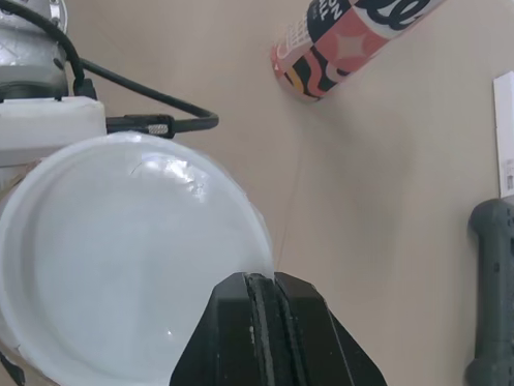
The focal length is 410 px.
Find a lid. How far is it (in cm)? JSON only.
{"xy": [119, 233], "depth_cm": 10.8}
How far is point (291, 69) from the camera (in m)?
0.35
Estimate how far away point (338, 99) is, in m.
0.39
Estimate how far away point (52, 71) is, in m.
0.20
